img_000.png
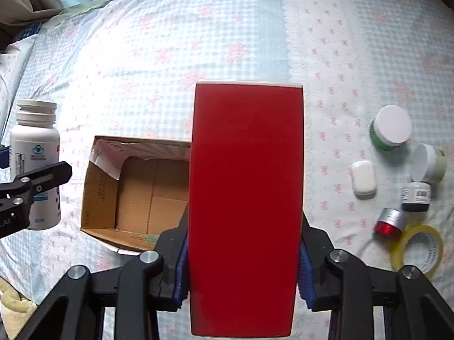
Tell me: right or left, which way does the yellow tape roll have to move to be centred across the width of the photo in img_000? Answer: left
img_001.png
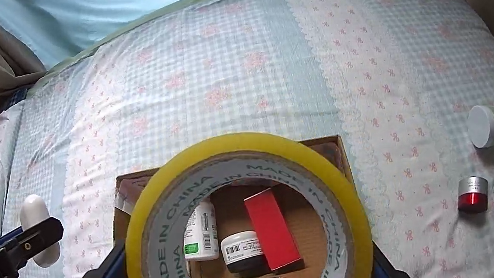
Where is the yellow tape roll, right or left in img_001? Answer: left
